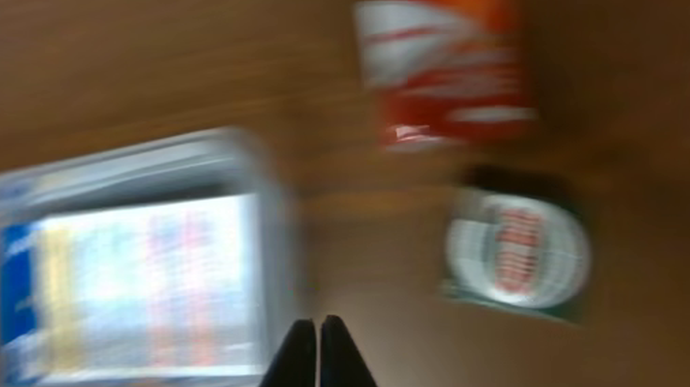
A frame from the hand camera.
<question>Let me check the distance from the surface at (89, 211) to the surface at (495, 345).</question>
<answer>253 millimetres</answer>
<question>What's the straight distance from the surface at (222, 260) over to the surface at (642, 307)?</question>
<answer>231 millimetres</answer>
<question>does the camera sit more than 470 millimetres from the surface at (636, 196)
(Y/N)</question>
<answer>N</answer>
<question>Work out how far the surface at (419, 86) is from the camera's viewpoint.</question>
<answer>236 millimetres</answer>
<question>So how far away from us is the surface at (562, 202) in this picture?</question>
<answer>256 millimetres</answer>
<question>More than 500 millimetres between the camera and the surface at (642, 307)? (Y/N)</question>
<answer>N</answer>
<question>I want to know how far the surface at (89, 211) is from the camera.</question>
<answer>262 millimetres</answer>
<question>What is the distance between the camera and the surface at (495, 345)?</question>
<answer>256 millimetres</answer>
